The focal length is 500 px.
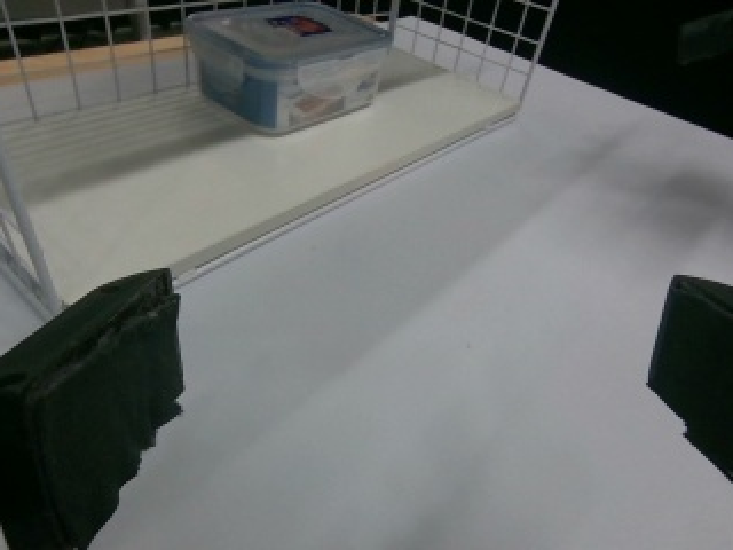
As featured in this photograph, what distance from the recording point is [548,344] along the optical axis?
0.240 metres

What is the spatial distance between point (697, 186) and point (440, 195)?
23.1 centimetres

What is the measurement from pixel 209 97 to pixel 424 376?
0.244m

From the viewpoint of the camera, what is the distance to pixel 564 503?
180mm

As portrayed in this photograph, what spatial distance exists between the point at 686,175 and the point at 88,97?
45.7cm

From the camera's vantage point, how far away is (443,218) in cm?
30.8

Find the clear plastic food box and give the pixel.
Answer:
[287,67]

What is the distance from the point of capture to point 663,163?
42.1 cm

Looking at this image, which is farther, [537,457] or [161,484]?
[537,457]

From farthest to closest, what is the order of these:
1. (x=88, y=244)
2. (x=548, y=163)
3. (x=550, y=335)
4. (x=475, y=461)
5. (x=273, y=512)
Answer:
(x=548, y=163) → (x=550, y=335) → (x=88, y=244) → (x=475, y=461) → (x=273, y=512)

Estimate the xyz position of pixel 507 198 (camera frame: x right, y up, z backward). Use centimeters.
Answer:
(9.6, 5.2, -33.9)

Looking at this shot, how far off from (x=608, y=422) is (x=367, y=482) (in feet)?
0.357

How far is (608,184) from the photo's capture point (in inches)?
14.84

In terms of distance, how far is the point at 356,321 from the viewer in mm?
233

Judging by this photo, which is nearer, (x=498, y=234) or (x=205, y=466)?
(x=205, y=466)

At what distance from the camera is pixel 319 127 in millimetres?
344

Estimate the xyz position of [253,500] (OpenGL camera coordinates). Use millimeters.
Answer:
(-38, -75, -165)

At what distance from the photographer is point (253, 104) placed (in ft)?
1.015
